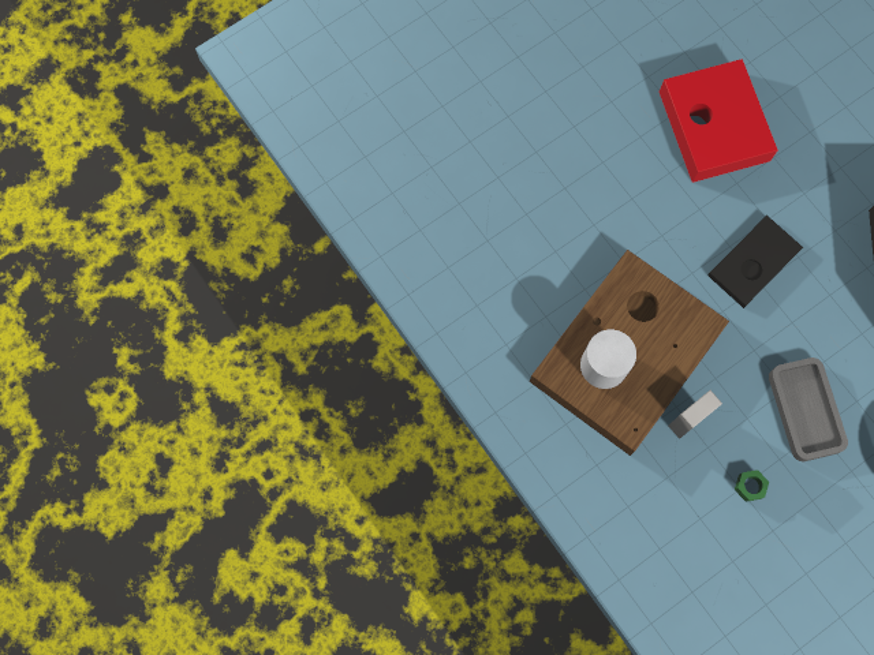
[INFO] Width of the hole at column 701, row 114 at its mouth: 2.3 cm
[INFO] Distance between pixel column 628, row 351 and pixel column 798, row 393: 18.5 cm
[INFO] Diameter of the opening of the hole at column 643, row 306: 3.0 cm
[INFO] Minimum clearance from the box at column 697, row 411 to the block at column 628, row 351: 1.2 cm
